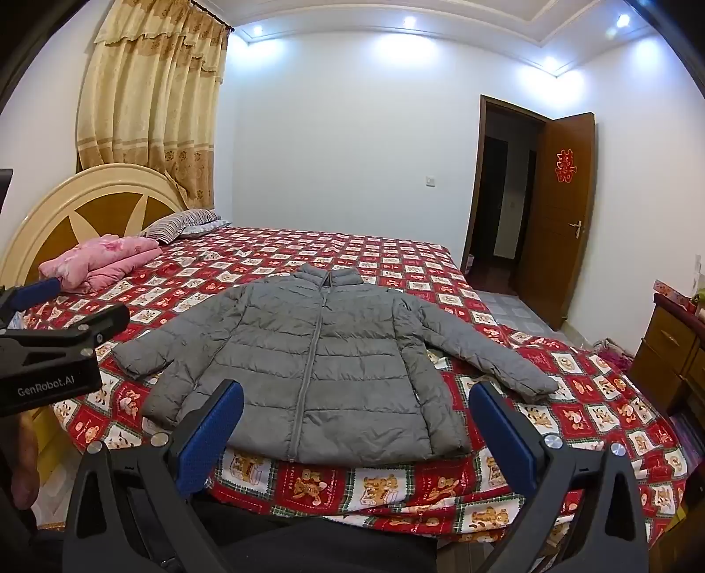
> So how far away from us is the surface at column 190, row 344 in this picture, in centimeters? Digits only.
42.7
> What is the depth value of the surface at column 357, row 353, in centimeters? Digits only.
48.7
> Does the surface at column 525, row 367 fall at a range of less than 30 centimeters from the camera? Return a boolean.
false
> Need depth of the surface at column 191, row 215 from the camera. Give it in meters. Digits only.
1.471
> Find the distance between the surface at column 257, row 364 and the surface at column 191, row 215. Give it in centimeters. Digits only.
153.2
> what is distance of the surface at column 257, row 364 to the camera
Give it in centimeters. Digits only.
43.1
